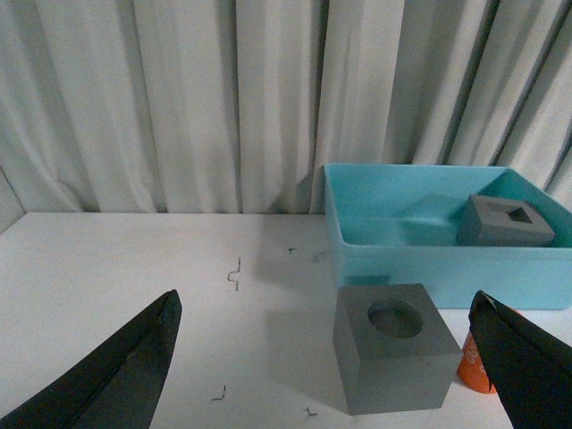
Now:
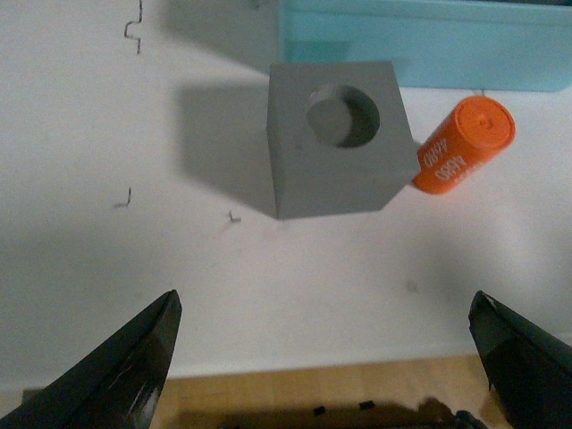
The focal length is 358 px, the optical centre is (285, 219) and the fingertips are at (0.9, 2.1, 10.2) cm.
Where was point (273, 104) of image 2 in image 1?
[343, 311]
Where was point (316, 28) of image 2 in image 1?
[365, 267]
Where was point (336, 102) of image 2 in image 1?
[388, 311]
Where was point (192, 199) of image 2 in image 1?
[276, 396]
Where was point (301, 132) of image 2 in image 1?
[367, 328]
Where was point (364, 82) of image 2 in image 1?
[405, 296]
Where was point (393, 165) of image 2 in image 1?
[441, 351]
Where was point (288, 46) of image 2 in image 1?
[347, 279]
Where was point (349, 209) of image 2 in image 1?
[413, 403]
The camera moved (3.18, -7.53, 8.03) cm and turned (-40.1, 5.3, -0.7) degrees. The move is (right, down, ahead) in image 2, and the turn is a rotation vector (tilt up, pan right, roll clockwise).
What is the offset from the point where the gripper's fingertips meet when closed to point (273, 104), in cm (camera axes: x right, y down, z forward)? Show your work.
Match in image 1: (343, 311)
Lens distortion: small
With the camera's turn undone = (343, 311) rotated by (40.1, -5.3, 0.7) degrees = (311, 48)
Shift in y = 48 - 104 = -56 px
Pixels from centre = 48 - 219 = -171 px
Depth = (focal length * move down - pixels from centre * move ahead) / shift = (358 * (-7.53) - (-171) * 8.03) / (-56) = (-2695.74 - (-1373.13)) / (-56) = -1322.61 / (-56) = 23.6 cm
Right of the camera = (x - centre x) * depth / focal length = (273 - 285) * 23.6 / 358 = -0.8 cm
Down from the camera = (y - centre y) * depth / focal length = (104 - 219) * 23.6 / 358 = -7.6 cm
Offset = (right, down, depth) - fingertips = (-0.8, -7.6, 23.6) - (0.9, 2.1, 10.2) = (-1.7, -9.7, 13.4) cm
Would the fingertips close on that exact spot? no
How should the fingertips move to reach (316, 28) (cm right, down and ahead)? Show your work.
Match in image 1: (365, 267)
Lens distortion: small
With the camera's turn undone = (365, 267) rotated by (40.1, -5.3, 0.7) degrees = (341, -6)
Shift in y = -6 - 28 = -34 px
Pixels from centre = -6 - 219 = -225 px
Depth = (focal length * move down - pixels from centre * move ahead) / shift = (358 * (-7.53) - (-225) * 8.03) / (-34) = (-2695.74 - (-1806.75)) / (-34) = -888.99 / (-34) = 26.1 cm
Right of the camera = (x - centre x) * depth / focal length = (316 - 285) * 26.1 / 358 = 2.3 cm
Down from the camera = (y - centre y) * depth / focal length = (28 - 219) * 26.1 / 358 = -13.9 cm
Offset = (right, down, depth) - fingertips = (2.3, -13.9, 26.1) - (0.9, 2.1, 10.2) = (1.4, -16.0, 15.9) cm
Would the fingertips close on that exact spot? no
